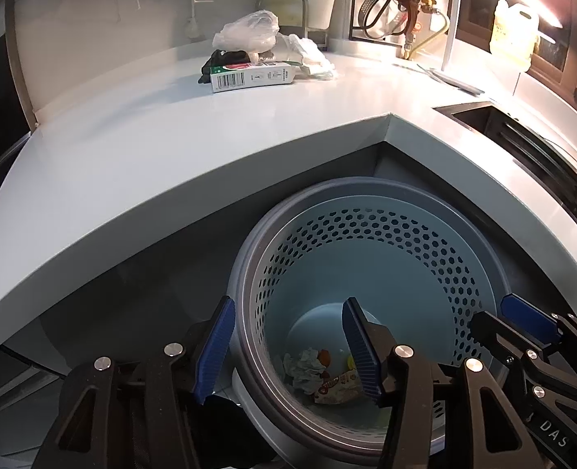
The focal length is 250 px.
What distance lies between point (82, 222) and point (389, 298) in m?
0.39

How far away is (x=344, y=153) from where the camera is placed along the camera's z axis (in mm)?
235

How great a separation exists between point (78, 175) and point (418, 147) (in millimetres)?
339

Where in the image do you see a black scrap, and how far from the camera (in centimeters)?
(223, 58), 26.4 centimeters

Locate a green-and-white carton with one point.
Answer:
[252, 76]

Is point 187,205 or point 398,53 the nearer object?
point 187,205

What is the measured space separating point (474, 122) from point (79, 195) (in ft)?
2.01

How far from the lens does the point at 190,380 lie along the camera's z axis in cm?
6.3

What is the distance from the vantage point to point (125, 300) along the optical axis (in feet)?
0.58

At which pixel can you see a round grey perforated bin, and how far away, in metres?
(370, 234), 0.310 metres

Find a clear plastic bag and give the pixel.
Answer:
[247,29]

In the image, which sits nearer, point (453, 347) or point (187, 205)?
point (187, 205)

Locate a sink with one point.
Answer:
(493, 125)

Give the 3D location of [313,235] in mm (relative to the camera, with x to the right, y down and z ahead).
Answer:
(29, 1, 289)

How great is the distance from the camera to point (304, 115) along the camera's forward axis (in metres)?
0.21

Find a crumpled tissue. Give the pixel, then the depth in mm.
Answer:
(305, 367), 344 mm

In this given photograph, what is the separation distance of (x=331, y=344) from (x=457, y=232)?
269 millimetres

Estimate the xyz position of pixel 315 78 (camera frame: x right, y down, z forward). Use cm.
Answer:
(3.9, -22.6, 31.1)

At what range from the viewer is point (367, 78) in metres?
0.34

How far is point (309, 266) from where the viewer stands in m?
0.32

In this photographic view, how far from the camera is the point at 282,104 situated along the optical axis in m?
0.23

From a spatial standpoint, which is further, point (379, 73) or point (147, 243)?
point (379, 73)

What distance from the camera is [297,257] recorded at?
29.4 centimetres
